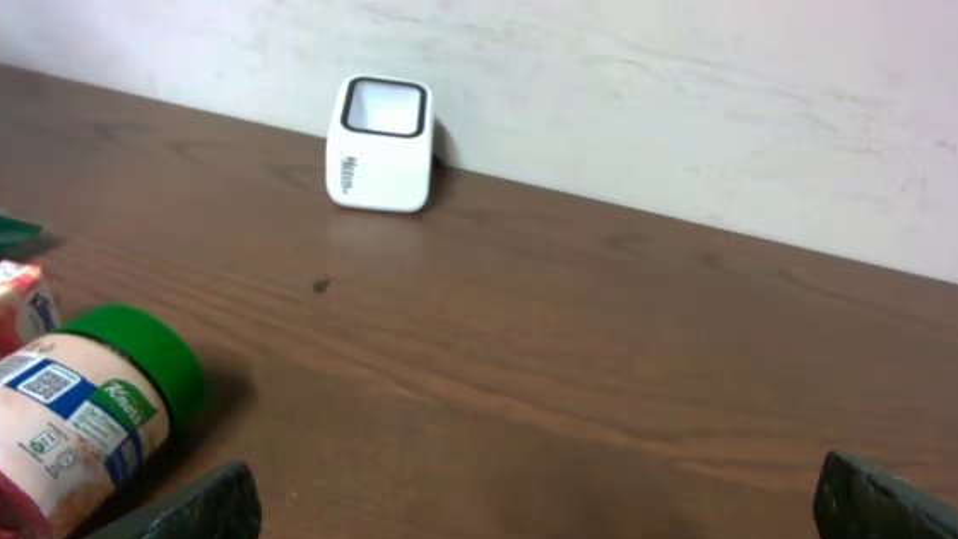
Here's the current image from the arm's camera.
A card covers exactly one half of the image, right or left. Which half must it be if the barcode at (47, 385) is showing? Right.
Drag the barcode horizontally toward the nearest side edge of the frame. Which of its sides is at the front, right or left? Left.
